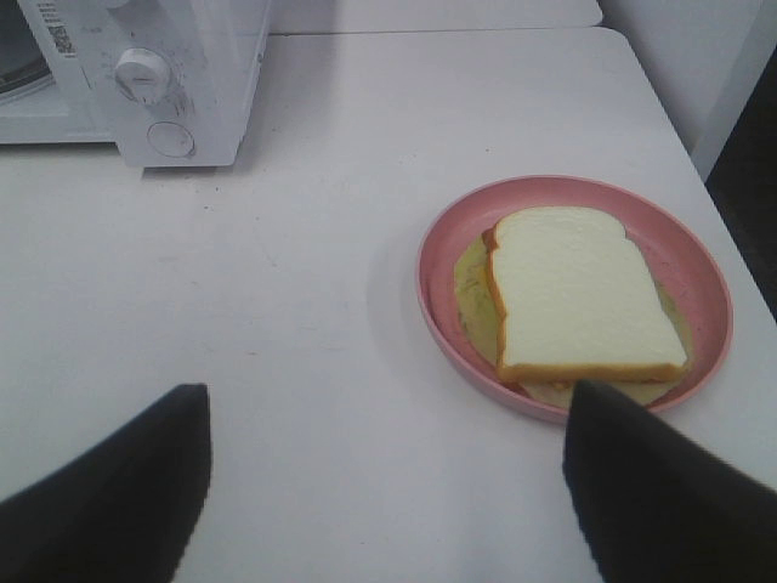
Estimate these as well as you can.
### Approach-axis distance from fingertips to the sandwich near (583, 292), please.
25.3 centimetres

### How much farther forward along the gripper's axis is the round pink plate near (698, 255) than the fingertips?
30.5 centimetres

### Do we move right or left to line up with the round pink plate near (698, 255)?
Right

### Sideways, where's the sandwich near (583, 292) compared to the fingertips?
Right 13.0 centimetres

